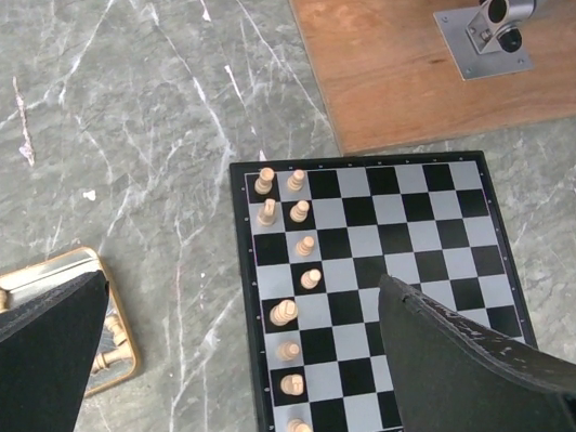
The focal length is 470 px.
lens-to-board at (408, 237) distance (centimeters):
48.1
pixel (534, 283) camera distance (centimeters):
50.9
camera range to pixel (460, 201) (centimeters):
50.7
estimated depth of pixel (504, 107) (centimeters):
56.5
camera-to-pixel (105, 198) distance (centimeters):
45.2
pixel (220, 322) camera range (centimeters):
43.3
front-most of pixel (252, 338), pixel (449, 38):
pixel (252, 338)
